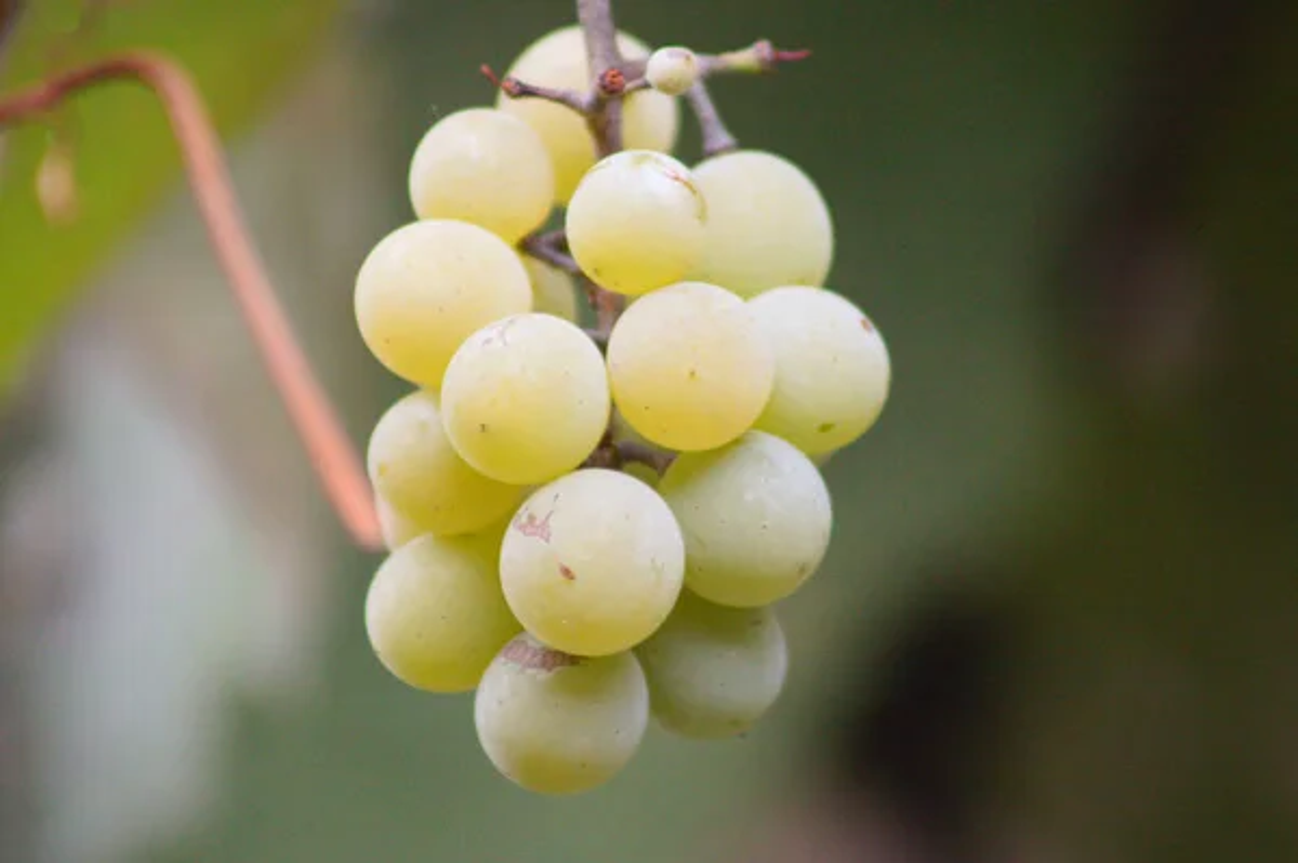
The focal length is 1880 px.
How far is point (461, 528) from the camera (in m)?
0.199
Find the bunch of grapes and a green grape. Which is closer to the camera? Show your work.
Bunch of grapes: pixel (608, 425), depth ≈ 20.2 cm
Green grape: pixel (593, 563), depth ≈ 17.8 cm
Compare the depths: 17.8 < 20.2
Answer: green grape
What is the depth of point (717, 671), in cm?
20.3
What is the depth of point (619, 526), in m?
0.179
